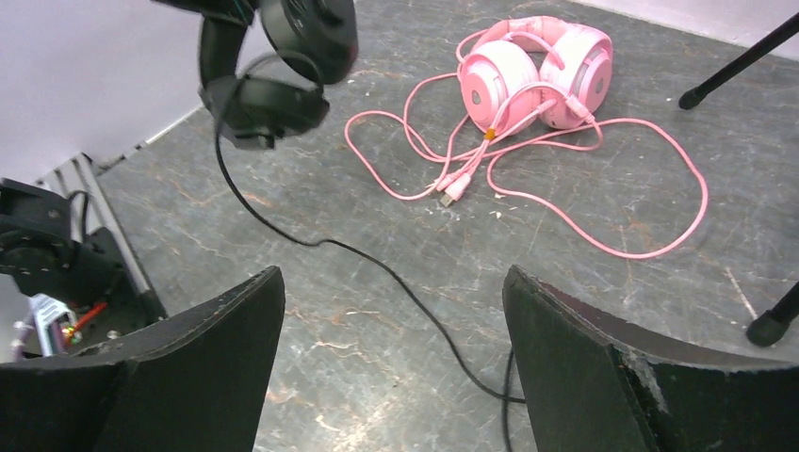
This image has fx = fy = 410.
Picture this frame reflected across its vertical center line. On which side of the pink headphones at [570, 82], left or right, does the black headset land? right
Imagine a barrier running down the left edge of the frame. Which would be nearer to it sideways, the black headset or the earcup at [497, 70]? the black headset
Was the camera aimed too far right to have the pink headphones centred? no
If the camera's view of one object were obstructed by the other after lining them up, which would be getting obstructed, the black headset or the earcup? the earcup
